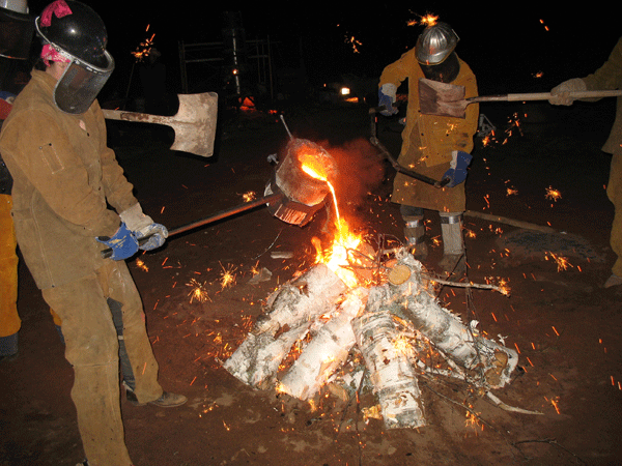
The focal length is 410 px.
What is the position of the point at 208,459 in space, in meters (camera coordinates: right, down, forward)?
(-0.59, 1.31, 2.35)

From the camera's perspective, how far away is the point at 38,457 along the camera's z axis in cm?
239

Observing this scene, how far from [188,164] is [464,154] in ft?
19.6

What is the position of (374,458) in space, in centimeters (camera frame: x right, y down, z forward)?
(36, 128, 231)

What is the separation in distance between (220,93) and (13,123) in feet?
36.5

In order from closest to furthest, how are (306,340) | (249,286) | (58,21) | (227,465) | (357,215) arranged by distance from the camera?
(58,21) < (227,465) < (306,340) < (249,286) < (357,215)

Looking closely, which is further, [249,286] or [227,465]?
[249,286]

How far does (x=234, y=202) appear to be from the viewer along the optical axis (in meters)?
6.12

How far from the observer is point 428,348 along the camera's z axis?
2932 mm

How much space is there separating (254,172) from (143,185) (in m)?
1.95

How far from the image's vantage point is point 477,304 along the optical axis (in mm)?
3580

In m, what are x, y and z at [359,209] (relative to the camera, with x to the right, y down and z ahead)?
(0.66, -0.32, 5.52)

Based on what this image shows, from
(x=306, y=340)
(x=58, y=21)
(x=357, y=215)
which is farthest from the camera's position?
(x=357, y=215)

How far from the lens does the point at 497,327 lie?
3297 millimetres

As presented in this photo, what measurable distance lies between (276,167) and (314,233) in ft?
6.96

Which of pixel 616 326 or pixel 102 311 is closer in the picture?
pixel 102 311

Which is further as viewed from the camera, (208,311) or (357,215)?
(357,215)

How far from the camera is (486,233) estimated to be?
4820mm

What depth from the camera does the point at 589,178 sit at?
262 inches

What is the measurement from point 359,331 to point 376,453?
0.72 metres

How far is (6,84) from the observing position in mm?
3451

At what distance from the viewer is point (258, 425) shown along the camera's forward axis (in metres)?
2.54

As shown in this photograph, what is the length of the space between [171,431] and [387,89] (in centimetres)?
348
